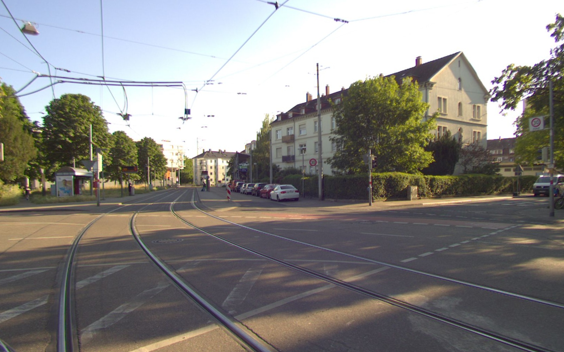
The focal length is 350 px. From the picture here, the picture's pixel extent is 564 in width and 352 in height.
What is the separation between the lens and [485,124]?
163 ft

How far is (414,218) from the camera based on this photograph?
46.8 feet

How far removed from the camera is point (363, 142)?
28872 mm

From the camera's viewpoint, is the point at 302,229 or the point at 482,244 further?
the point at 302,229

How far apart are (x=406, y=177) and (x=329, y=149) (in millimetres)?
31393

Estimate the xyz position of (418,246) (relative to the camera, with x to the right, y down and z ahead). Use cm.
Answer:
(311, 157, 785)

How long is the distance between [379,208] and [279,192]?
9.58 meters

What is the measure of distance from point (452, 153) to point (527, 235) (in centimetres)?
3158

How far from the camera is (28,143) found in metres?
34.1

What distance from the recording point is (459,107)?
152 ft

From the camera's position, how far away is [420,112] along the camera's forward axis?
29.3 meters

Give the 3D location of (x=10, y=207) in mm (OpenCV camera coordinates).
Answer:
(-19916, 2231, 25936)

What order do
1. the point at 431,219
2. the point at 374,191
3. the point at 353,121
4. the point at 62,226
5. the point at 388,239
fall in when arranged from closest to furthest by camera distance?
the point at 388,239, the point at 62,226, the point at 431,219, the point at 374,191, the point at 353,121

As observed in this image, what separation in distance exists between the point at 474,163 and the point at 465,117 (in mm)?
10180

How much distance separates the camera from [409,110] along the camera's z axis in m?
28.6

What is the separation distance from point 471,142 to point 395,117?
25352mm

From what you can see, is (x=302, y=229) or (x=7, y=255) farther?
(x=302, y=229)

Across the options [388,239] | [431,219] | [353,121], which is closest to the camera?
[388,239]

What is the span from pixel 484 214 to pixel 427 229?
762 cm

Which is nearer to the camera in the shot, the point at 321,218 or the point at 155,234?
the point at 155,234

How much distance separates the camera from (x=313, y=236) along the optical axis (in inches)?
382

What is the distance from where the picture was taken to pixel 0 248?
8.28 m

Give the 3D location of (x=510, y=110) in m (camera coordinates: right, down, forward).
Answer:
(12.35, -3.42, 18.68)
